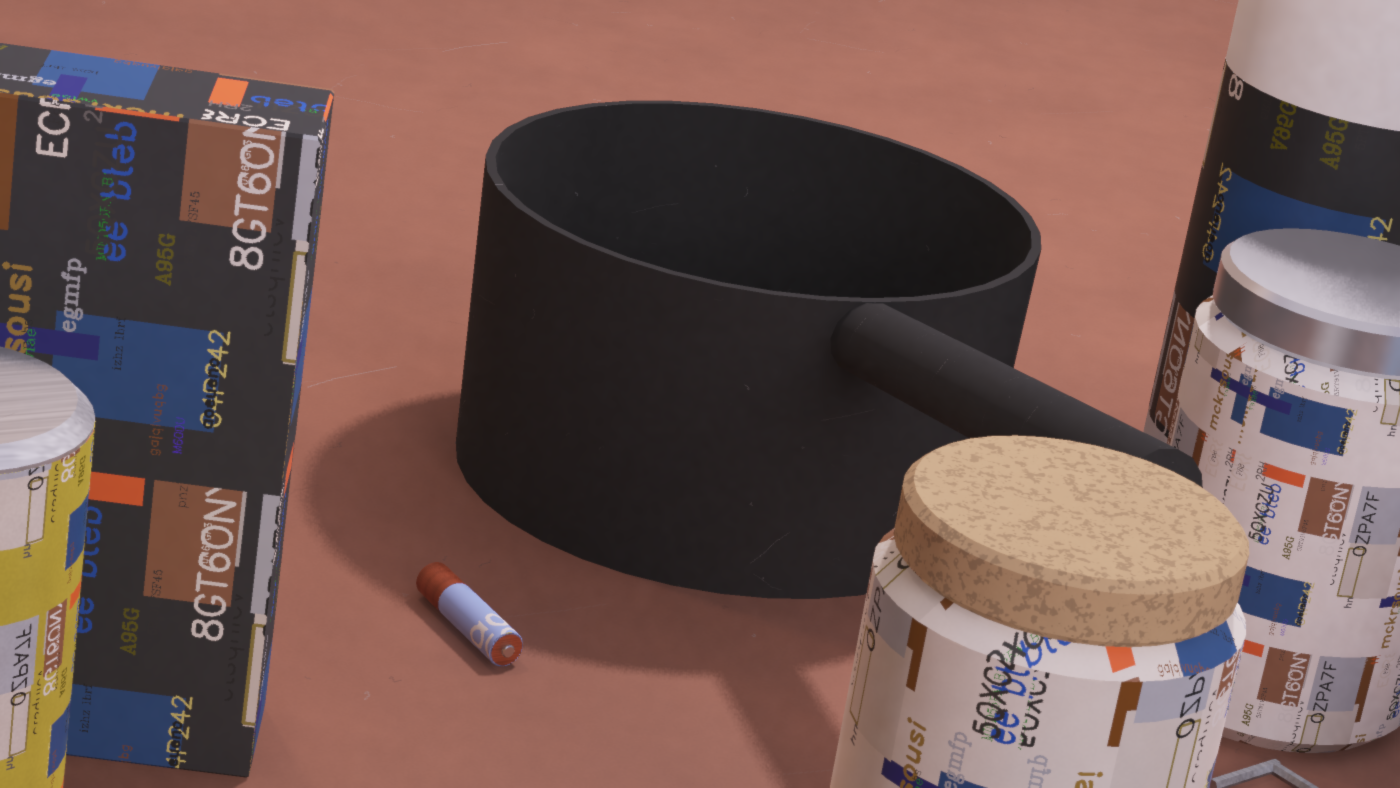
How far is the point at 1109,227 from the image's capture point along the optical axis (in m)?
1.32

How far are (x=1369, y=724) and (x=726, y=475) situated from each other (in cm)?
19.3

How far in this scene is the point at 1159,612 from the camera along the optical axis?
660 mm

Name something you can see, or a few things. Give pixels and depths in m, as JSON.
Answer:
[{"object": "pot", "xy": [737, 380], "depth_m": 0.930}, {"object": "jar", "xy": [1045, 625], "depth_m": 0.659}]

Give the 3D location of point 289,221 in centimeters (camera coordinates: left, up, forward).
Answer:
(9.5, 4.0, 76.3)

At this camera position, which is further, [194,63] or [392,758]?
[194,63]

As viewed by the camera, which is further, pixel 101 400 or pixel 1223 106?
pixel 1223 106

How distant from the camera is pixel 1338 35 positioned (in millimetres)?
942

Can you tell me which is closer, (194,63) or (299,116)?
(299,116)

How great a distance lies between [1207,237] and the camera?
99.0 centimetres

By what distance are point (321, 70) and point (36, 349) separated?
1.937 feet

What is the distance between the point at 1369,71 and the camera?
942mm

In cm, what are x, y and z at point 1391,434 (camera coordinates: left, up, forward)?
(-18.4, -1.1, 87.6)

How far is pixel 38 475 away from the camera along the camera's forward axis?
0.69 m

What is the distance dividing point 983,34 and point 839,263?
0.49 meters

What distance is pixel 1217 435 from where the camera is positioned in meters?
0.90

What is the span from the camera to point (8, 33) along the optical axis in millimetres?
1335

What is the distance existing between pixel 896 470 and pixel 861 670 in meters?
0.27
